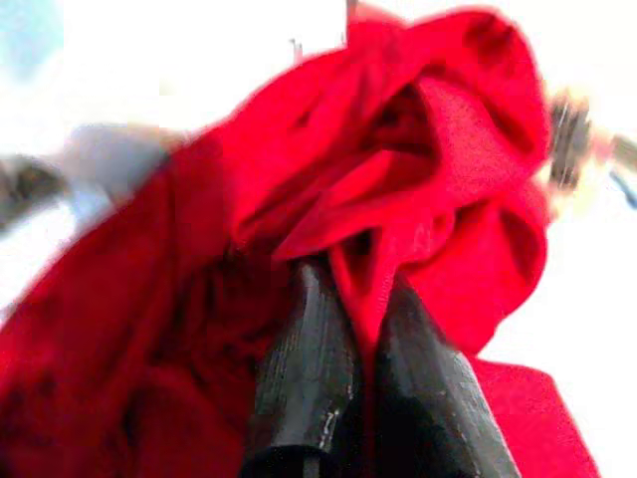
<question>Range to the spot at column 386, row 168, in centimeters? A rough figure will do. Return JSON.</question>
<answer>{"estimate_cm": 9}</answer>
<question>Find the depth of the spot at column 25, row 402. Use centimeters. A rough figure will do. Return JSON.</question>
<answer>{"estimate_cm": 12}</answer>
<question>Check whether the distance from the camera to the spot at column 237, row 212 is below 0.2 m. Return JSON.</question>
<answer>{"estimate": true}</answer>
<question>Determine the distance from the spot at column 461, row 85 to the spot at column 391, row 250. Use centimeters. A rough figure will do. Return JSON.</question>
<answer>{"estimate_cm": 5}</answer>
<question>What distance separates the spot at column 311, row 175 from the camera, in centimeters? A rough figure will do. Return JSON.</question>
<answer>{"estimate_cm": 11}</answer>
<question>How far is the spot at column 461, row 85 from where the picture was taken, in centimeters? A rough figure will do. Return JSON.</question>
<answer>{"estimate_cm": 10}</answer>
